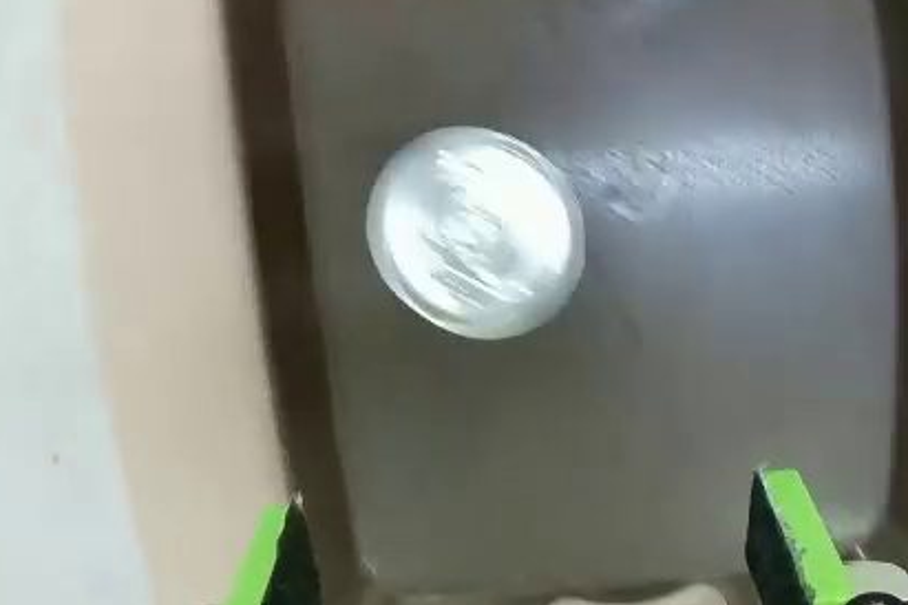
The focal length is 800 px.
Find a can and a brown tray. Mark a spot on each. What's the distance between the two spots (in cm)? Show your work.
Can: pixel (473, 217), depth ≈ 20.4 cm
Brown tray: pixel (738, 122), depth ≈ 30.8 cm
Gap in the image plane ≈ 11.8 cm
Depth gap = 30.8 - 20.4 = 10.4 cm
Distance = √(gap in the image plane² + depth gap²) = √(11.8² + 10.4²) = 15.7 cm
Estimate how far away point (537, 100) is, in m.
0.310
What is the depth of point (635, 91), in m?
0.308
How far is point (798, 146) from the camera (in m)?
0.309
